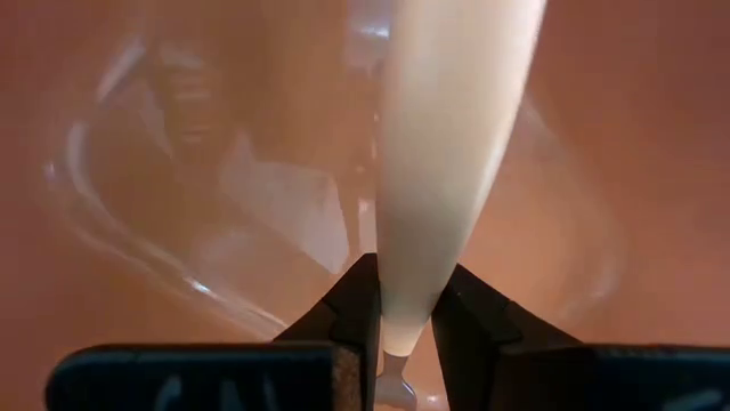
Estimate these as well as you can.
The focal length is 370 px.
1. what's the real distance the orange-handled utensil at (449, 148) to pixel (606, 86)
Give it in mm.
131 mm
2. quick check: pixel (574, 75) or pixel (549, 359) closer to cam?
Pixel (549, 359)
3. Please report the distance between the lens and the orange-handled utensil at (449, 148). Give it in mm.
64 mm
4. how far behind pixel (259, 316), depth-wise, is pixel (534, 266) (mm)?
26 mm
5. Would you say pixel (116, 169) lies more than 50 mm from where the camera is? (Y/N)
Y
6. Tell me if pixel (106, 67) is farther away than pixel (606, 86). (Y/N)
N
